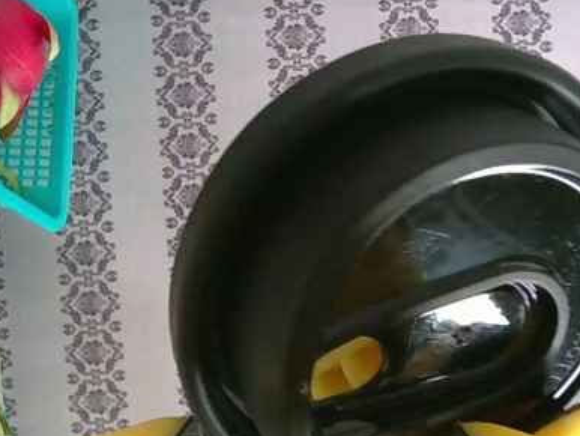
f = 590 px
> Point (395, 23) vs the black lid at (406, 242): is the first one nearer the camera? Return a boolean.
False
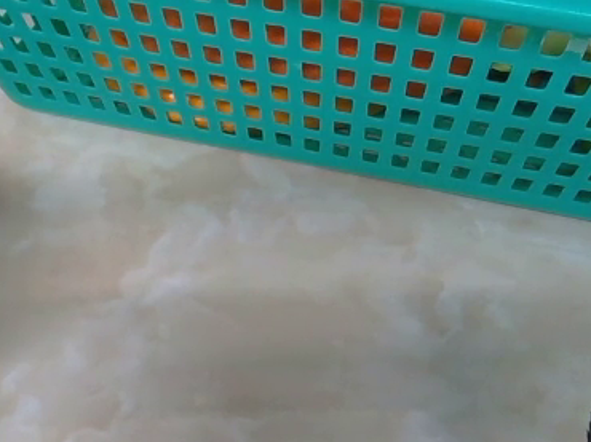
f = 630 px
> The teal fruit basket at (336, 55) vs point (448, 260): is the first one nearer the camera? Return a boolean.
True
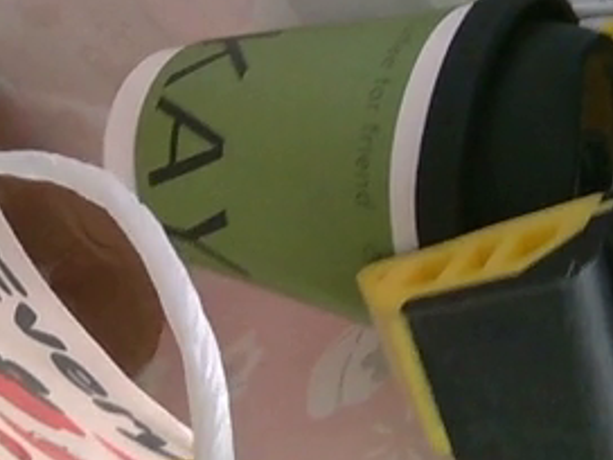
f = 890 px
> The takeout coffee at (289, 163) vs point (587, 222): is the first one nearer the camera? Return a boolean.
False
